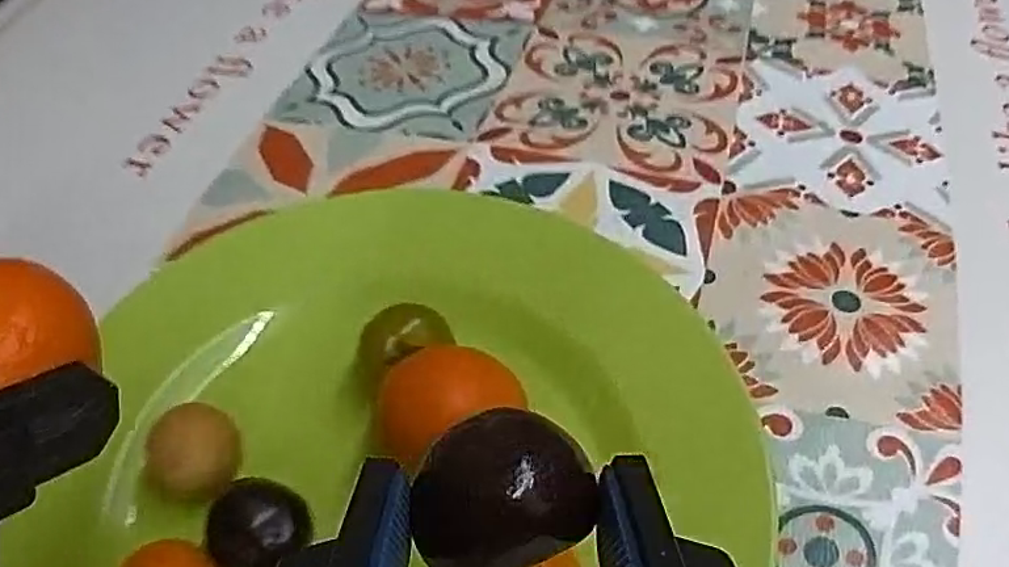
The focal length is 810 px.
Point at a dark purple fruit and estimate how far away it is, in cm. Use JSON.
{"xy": [503, 494], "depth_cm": 11.3}
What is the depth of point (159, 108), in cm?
36.3
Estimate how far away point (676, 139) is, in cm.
31.3
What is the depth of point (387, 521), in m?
0.10
